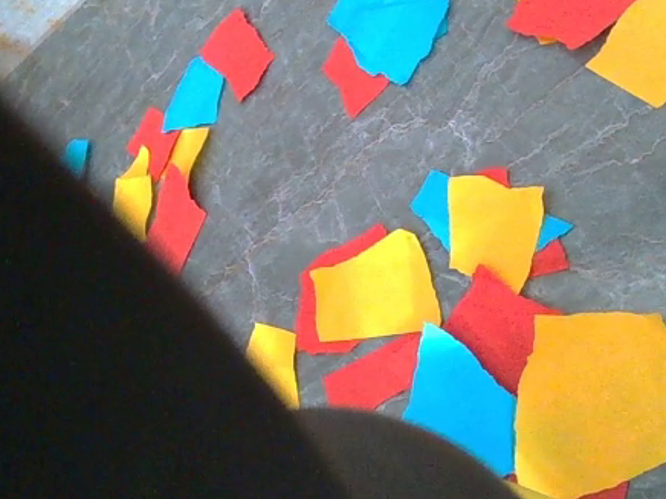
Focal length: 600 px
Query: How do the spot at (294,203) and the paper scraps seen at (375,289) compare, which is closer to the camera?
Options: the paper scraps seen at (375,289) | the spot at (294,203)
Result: the paper scraps seen at (375,289)
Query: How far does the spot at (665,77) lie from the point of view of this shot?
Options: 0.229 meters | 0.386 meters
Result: 0.229 meters
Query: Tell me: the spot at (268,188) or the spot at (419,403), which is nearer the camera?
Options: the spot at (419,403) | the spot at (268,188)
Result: the spot at (419,403)
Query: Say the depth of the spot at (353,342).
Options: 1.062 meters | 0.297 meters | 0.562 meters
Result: 0.297 meters
